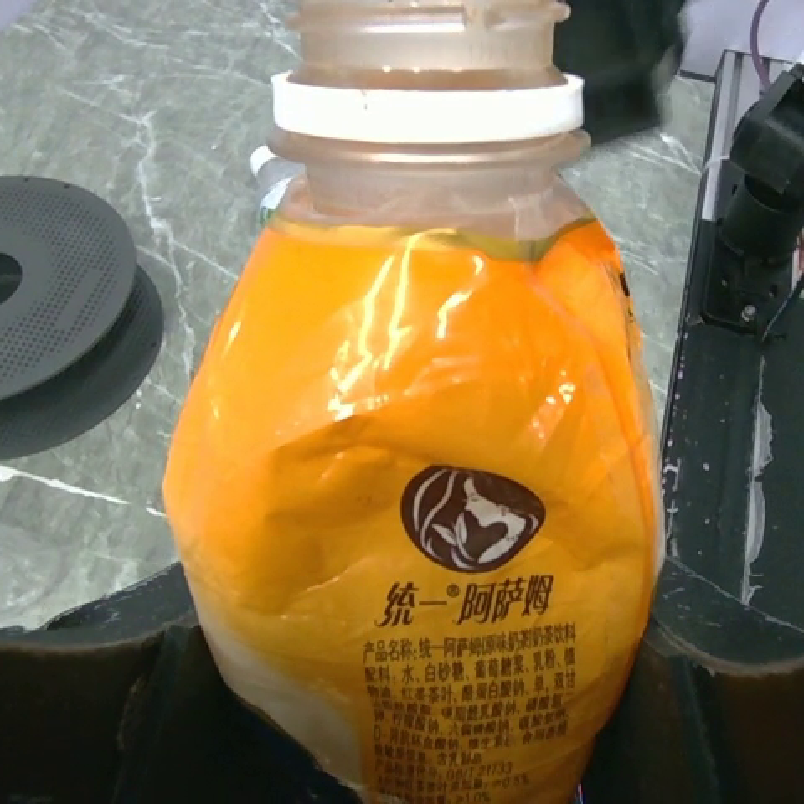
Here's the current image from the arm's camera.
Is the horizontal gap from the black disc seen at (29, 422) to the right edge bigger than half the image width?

yes

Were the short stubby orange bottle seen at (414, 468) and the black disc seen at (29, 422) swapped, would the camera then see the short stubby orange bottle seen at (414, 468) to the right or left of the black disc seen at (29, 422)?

left

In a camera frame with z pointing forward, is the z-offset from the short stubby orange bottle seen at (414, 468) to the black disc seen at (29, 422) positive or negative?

positive

